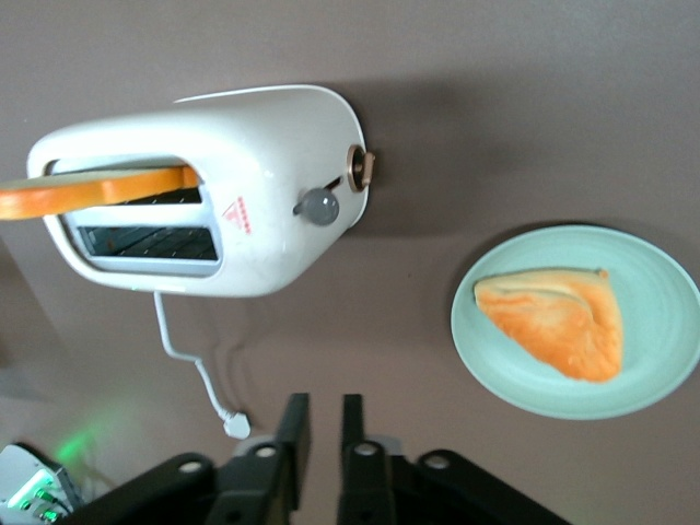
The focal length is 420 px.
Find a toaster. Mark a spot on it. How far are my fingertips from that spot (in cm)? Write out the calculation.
Where the fingertips would meet: at (328, 408), depth: about 15.5 cm
Toaster: at (278, 158), depth: about 25.0 cm
Ahead = object depth - fingertip depth = 25.0 - 15.5 = 9.5 cm
Right of the fingertips: about -3.6 cm
Down from the fingertips: about -11.6 cm
Straight-line distance = sqrt(ahead^2 + right^2 + down^2) = sqrt(9.5^2 + (-3.6)^2 + (-11.6)^2) = 15.4 cm
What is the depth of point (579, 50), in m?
0.297
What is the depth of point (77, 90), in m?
0.459
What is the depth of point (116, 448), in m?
0.797
